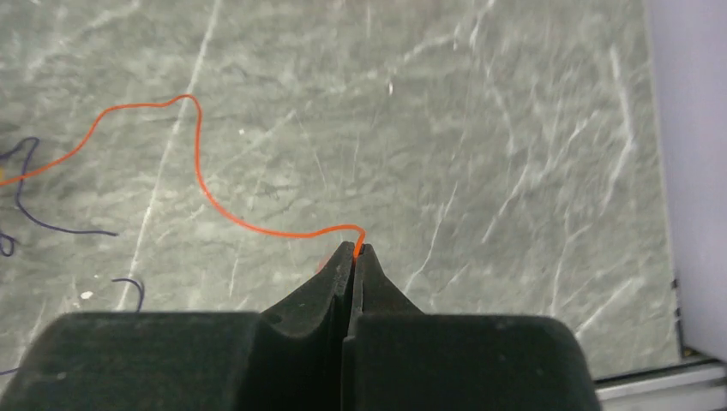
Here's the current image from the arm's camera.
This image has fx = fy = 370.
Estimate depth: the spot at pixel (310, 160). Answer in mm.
approx. 309 mm
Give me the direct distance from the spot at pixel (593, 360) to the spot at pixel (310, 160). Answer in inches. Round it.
approx. 13 in
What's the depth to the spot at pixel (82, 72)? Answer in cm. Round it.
approx. 28 cm
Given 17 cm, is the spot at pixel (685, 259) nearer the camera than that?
no
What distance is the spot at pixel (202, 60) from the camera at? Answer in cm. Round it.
approx. 30 cm
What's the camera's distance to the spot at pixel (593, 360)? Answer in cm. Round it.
approx. 34 cm
